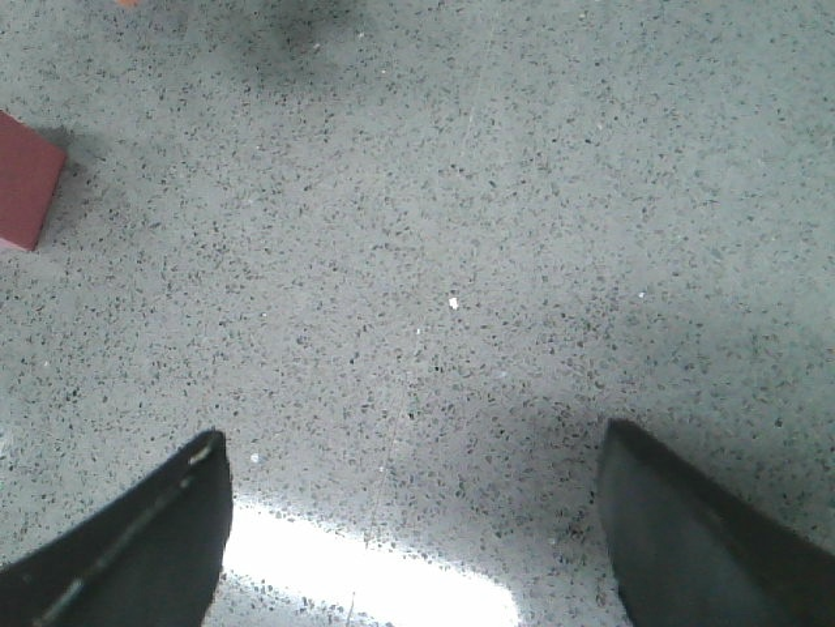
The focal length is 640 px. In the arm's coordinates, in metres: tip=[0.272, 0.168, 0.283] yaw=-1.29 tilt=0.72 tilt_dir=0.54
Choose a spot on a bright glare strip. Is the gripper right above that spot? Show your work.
Bright glare strip: at (305, 561)
Spot straight below the gripper: (520, 498)
Offset right in the picture ≈ -0.094 m
Offset up in the picture ≈ -0.024 m
Picture right, in the arm's axes = (cos(yaw), sin(yaw)) = (cos(-1.29), sin(-1.29)) = (0.277, -0.961)
Picture up, in the arm's axes = (-sin(yaw), cos(yaw)) = (0.961, 0.277)
Move = offset right × picture right + offset up × picture up = -0.094 × (0.277, -0.961) + (-0.024) × (0.961, 0.277) = (-0.049, 0.084) m
New position = tip + move = (0.272, 0.168) + (-0.049, 0.084) = (0.223, 0.252) m
Length of the move = √((-0.049)² + 0.084²) = 0.097 m
Lined up (within 0.02 m)? 0.097 ≥ 0.02, so no
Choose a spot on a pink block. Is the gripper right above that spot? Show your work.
Pink block: at (30, 160)
Spot straight below the gripper: (520, 498)
Offset right in the picture ≈ -0.239 m
Offset up in the picture ≈ 0.176 m
Picture right, in the arm's axes = (cos(yaw), sin(yaw)) = (cos(-1.29), sin(-1.29)) = (0.277, -0.961)
Picture up, in the arm's axes = (-sin(yaw), cos(yaw)) = (0.961, 0.277)
Move = offset right × picture right + offset up × picture up = -0.239 × (0.277, -0.961) + 0.176 × (0.961, 0.277) = (0.103, 0.278) m
New position = tip + move = (0.272, 0.168) + (0.103, 0.278) = (0.375, 0.446) m
Length of the move = √(0.103² + 0.278²) = 0.296 m
Lined up (within 0.02 m)? 0.296 ≥ 0.02, so no
